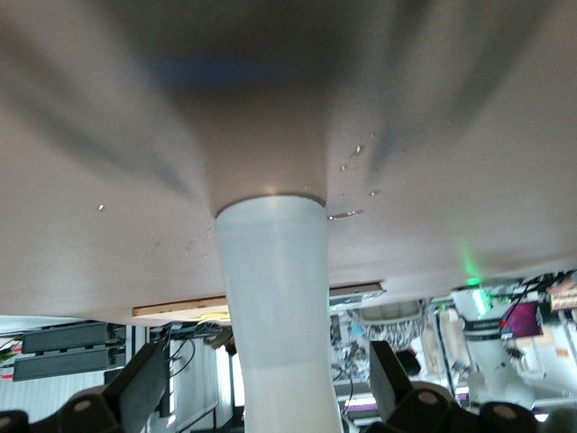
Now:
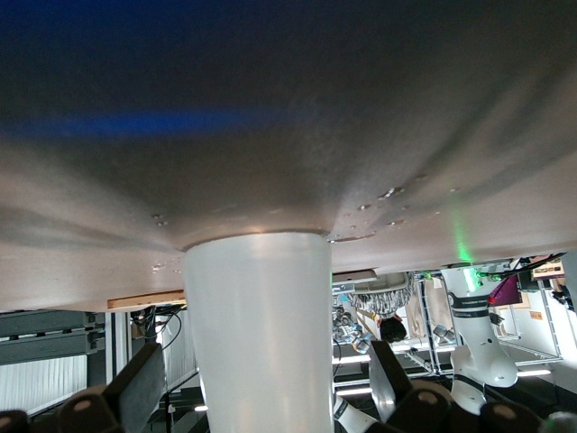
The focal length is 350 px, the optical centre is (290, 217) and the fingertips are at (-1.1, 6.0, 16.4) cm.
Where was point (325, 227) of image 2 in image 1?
[321, 194]
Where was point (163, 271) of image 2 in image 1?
[194, 255]
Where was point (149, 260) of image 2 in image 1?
[189, 230]
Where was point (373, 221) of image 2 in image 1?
[356, 189]
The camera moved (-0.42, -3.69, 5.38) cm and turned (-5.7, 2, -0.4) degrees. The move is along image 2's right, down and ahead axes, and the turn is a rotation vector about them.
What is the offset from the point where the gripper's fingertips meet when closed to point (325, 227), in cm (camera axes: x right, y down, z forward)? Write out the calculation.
Same point in image 1: (321, 194)
Lens distortion: small
Corrected for the turn = (321, 194) rotated by (5.7, -2, 0.4) degrees = (309, 159)
Shift in y = 159 - 227 = -68 px
Pixels from centre = 159 - 217 = -58 px
Depth = (focal length * move down - pixels from centre * move ahead) / shift = (350 * (-3.69) - (-58) * 5.38) / (-68) = (-1291.5 - (-312.04)) / (-68) = -979.46 / (-68) = 14.4 cm
Right of the camera = (x - centre x) * depth / focal length = (325 - 290) * 14.4 / 350 = 1.4 cm
Down from the camera = (y - centre y) * depth / focal length = (227 - 217) * 14.4 / 350 = 0.4 cm
From the fingertips = (right, down, depth) - fingertips = (1.4, 0.4, 14.4) - (-1.1, 6.0, 16.4) = (2.5, -5.6, -2.0) cm
Between the fingers? no
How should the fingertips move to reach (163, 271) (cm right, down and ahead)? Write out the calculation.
Same point in image 1: (194, 255)
Lens distortion: small
Corrected for the turn = (194, 255) rotated by (5.7, -2, 0.4) degrees = (181, 220)
Shift in y = 220 - 271 = -51 px
Pixels from centre = 220 - 217 = 3 px
Depth = (focal length * move down - pixels from centre * move ahead) / shift = (350 * (-3.69) - 3 * 5.38) / (-51) = (-1291.5 - 16.14) / (-51) = -1307.64 / (-51) = 25.6 cm
Right of the camera = (x - centre x) * depth / focal length = (163 - 290) * 25.6 / 350 = -9.3 cm
Down from the camera = (y - centre y) * depth / focal length = (271 - 217) * 25.6 / 350 = 3.9 cm
From the fingertips = (right, down, depth) - fingertips = (-9.3, 3.9, 25.6) - (-1.1, 6.0, 16.4) = (-8.2, -2.1, 9.2) cm
Between the fingers? no
